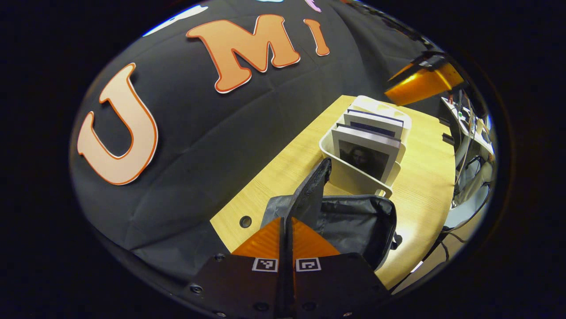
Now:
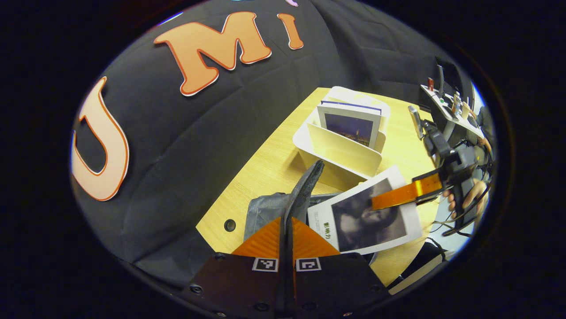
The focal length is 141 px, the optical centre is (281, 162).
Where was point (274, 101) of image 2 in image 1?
[301, 106]
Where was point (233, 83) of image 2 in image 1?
[264, 85]
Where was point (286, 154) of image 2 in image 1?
[308, 158]
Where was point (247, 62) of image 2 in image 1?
[278, 66]
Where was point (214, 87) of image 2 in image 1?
[247, 87]
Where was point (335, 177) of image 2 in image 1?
[351, 181]
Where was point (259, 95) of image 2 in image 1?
[287, 99]
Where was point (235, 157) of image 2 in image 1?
[259, 156]
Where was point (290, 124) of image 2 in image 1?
[314, 129]
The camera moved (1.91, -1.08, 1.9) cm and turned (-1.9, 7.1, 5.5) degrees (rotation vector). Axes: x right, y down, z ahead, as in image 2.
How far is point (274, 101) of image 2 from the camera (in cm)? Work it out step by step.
In image 1: (301, 106)
Lens distortion: too large to triangulate
Depth by eye ~ 58.9 cm
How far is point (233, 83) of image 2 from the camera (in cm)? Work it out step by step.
In image 1: (264, 85)
Lens distortion: too large to triangulate
Depth by eye ~ 37.0 cm
